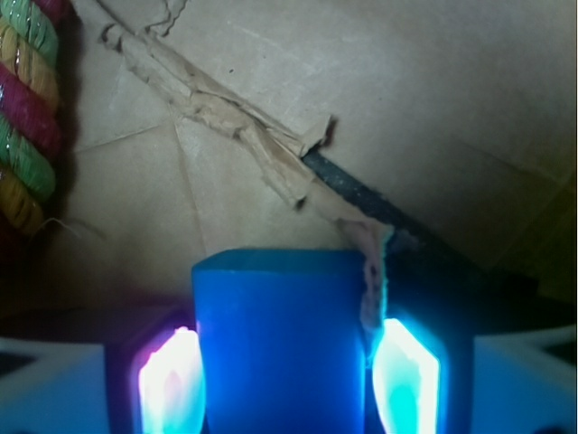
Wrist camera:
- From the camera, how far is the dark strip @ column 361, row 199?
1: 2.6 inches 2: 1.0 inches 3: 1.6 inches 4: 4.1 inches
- 1
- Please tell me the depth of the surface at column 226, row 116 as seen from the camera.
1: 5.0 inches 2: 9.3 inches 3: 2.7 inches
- 3
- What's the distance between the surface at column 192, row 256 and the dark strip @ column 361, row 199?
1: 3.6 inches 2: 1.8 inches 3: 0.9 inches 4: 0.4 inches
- 2
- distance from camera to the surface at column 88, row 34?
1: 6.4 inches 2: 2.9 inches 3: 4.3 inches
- 2
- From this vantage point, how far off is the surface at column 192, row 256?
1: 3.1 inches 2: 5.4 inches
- 1
